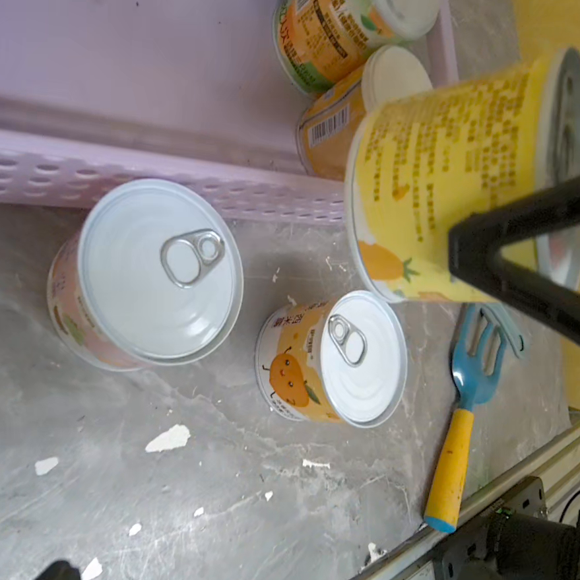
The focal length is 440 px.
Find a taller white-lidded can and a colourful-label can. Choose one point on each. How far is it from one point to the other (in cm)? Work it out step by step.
Taller white-lidded can: at (146, 270), depth: about 18.7 cm
Colourful-label can: at (331, 353), depth: about 24.8 cm
Offset in the image plane: about 9.4 cm
Depth offset = 24.8 - 18.7 = 6.1 cm
Distance = sqrt(offset in the image plane^2 + depth offset^2) = sqrt(9.4^2 + 6.1^2) = 11.2 cm
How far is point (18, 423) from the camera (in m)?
0.21
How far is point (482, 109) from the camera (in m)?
0.13
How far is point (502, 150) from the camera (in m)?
0.12
